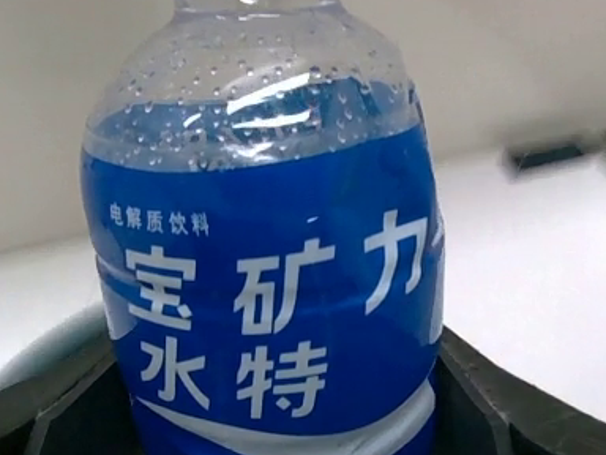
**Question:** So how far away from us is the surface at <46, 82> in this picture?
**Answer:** The camera is 44.2 cm from the surface at <46, 82>.

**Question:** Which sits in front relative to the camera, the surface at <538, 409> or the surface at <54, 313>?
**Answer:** Should be the surface at <538, 409>.

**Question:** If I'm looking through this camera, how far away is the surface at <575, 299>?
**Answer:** The depth is 56.2 cm.

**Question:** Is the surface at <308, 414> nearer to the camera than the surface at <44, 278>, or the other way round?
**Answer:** The closer one is the surface at <308, 414>.

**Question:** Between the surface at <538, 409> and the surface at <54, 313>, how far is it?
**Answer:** Close to 53.2 cm.

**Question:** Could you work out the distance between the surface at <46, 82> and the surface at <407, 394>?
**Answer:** My estimate is 42.0 cm.

